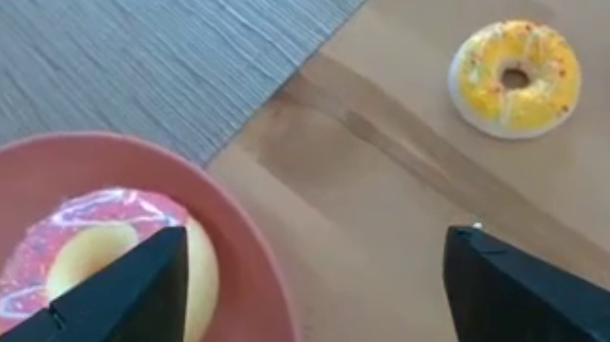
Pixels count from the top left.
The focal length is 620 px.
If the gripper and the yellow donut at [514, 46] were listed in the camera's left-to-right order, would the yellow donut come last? yes
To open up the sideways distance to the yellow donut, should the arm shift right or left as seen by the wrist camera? left
